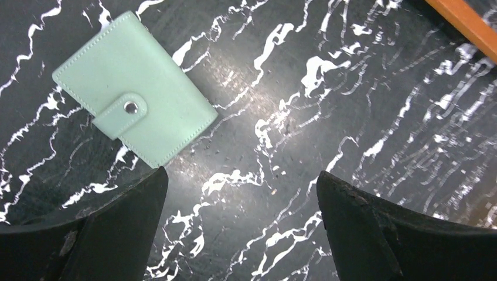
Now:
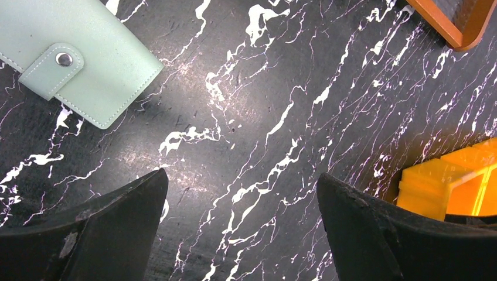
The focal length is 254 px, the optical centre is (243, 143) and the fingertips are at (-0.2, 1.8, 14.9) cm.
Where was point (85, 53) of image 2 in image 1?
[149, 102]
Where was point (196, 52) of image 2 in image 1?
[250, 100]
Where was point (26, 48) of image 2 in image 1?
[101, 96]
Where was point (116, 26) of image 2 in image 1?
[179, 76]
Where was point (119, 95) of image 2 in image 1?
[173, 139]
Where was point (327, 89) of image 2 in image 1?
[381, 142]
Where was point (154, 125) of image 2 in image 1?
[201, 166]
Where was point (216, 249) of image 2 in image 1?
out of view
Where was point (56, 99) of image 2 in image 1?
[119, 139]
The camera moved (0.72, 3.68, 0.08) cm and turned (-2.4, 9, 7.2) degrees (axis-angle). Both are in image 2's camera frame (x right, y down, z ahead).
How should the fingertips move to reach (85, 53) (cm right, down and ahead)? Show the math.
Match in image 1: (149, 102)
Lens distortion: small
Without the rotation = (149, 102) rotated by (2.4, -9, -7.2) degrees = (94, 103)
Shift in y = 103 - 53 = 50 px
Pixels from centre = 103 - 143 = -40 px
Depth = (focal length * move down - pixels from centre * move ahead) / shift = (254 * 3.68 - (-40) * 0.08) / 50 = (934.72 - (-3.2)) / 50 = 937.92 / 50 = 18.8 cm
Right of the camera ~ -11.9 cm
Down from the camera ~ -6.7 cm
From the fingertips = (right, down, depth) - fingertips = (-11.9, -6.7, 18.8) - (-0.2, 1.8, 14.9) = (-11.7, -8.5, 3.9) cm
Between the fingers? no
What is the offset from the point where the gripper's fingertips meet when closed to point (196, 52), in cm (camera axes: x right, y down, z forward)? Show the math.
Match in image 1: (250, 100)
Lens distortion: small
Without the rotation = (250, 100) rotated by (2.4, -9, -7.2) degrees = (204, 90)
Shift in y = 90 - 52 = 38 px
Pixels from centre = 90 - 143 = -53 px
Depth = (focal length * move down - pixels from centre * move ahead) / shift = (254 * 3.68 - (-53) * 0.08) / 38 = (934.72 - (-4.24)) / 38 = 938.96 / 38 = 24.7 cm
Right of the camera = (x - centre x) * depth / focal length = (196 - 243) * 24.7 / 254 = -4.6 cm
Down from the camera = (y - centre y) * depth / focal length = (52 - 143) * 24.7 / 254 = -8.8 cm
From the fingertips = (right, down, depth) - fingertips = (-4.6, -8.8, 24.7) - (-0.2, 1.8, 14.9) = (-4.4, -10.6, 9.8) cm
Between the fingers? no
